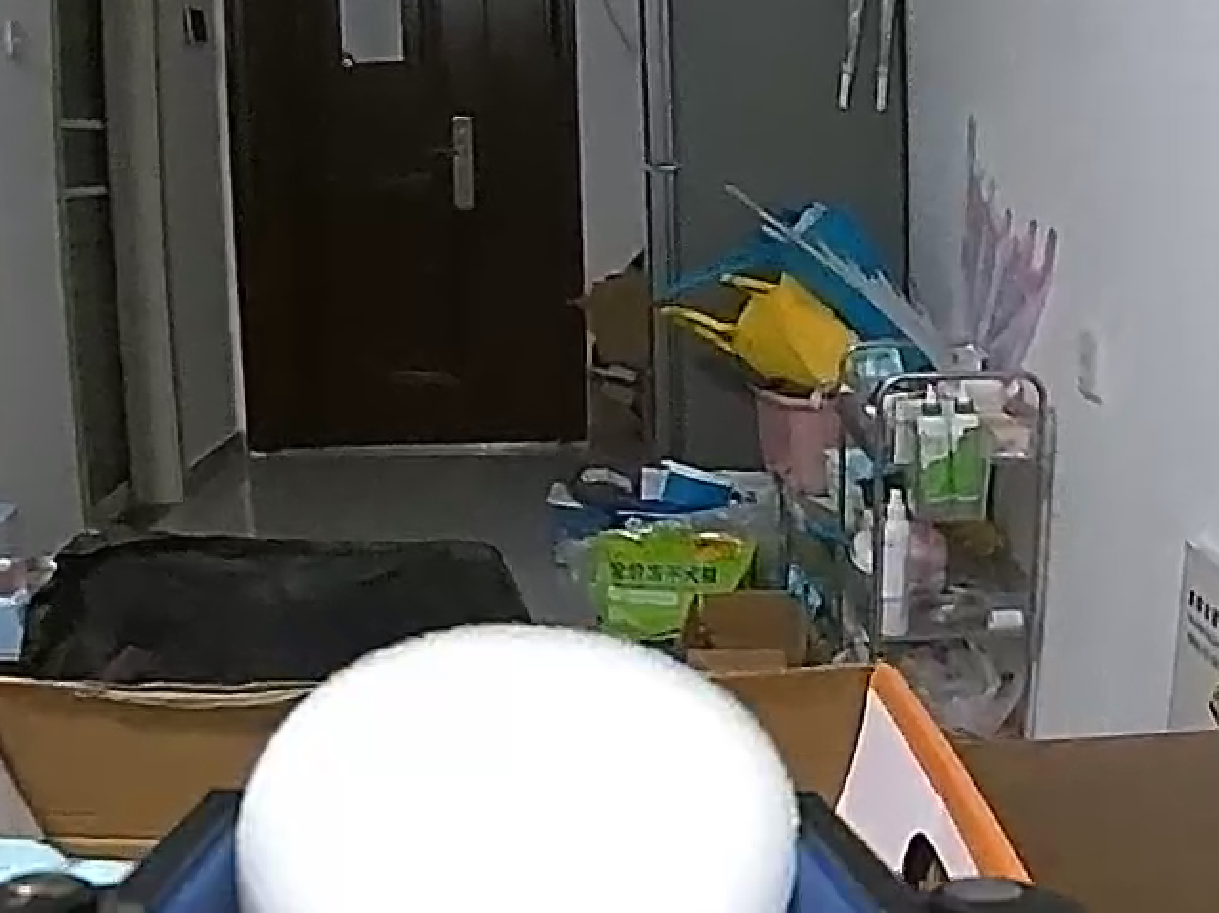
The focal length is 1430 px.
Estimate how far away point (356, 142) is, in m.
4.731
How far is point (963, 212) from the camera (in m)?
2.427
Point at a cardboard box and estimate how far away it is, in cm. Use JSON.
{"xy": [92, 768], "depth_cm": 49.0}
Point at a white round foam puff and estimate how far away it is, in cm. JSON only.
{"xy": [516, 856], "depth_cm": 11.7}
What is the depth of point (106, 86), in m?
3.936
